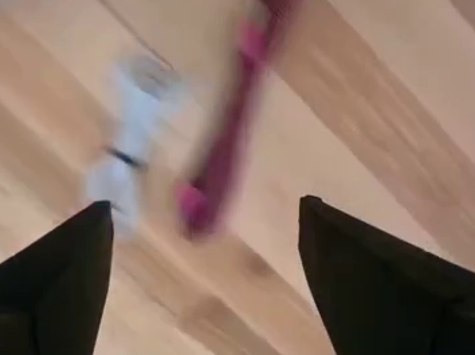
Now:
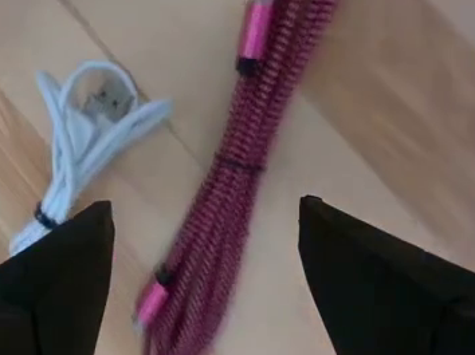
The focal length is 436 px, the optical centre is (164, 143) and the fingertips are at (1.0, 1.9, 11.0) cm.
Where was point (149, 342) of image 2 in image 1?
[183, 216]
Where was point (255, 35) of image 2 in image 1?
[246, 38]
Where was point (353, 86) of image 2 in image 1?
[303, 65]
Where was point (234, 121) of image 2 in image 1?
[234, 88]
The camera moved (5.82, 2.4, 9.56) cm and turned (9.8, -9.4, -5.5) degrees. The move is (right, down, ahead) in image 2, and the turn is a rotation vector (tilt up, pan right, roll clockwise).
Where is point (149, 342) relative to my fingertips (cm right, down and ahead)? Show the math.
Match in image 1: (183, 216)
Lens distortion: small
With the camera's turn undone = (183, 216) rotated by (-9.8, 9.4, 5.5) degrees = (247, 303)
Parallax in x = 247 - 149 = 98 px
Pixels from centre = 247 - 164 = 83 px
Depth = (focal length · move right - pixels from centre · move ahead) / parallax = (436 · 5.82 - 83 · 9.56) / 98 = (2537.52 - 793.48) / 98 = 1744.04 / 98 = 17.8 cm
Right of the camera = (x - centre x) · depth / focal length = (149 - 164) · 17.8 / 436 = -0.6 cm
Down from the camera = (y - centre y) · depth / focal length = (342 - 143) · 17.8 / 436 = 8.1 cm
From the fingertips = (right, down, depth) - fingertips = (-0.6, 8.1, 17.8) - (1.0, 1.9, 11.0) = (-1.6, 6.2, 6.8) cm
Between the fingers? no
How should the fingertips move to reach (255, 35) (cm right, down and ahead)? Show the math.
Match in image 1: (246, 38)
Lens distortion: small
With the camera's turn undone = (246, 38) rotated by (-9.8, 9.4, 5.5) degrees = (327, 123)
Parallax in y = 123 - 35 = 88 px
Pixels from centre = 123 - 143 = -20 px
Depth = (focal length · move down - pixels from centre · move ahead) / parallax = (436 · 2.4 - (-20) · 9.56) / 88 = (1046.4 - (-191.2)) / 88 = 1237.6 / 88 = 14.1 cm
Right of the camera = (x - centre x) · depth / focal length = (255 - 164) · 14.1 / 436 = 2.9 cm
Down from the camera = (y - centre y) · depth / focal length = (35 - 143) · 14.1 / 436 = -3.5 cm
From the fingertips = (right, down, depth) - fingertips = (2.9, -3.5, 14.1) - (1.0, 1.9, 11.0) = (1.9, -5.4, 3.1) cm
Between the fingers? no
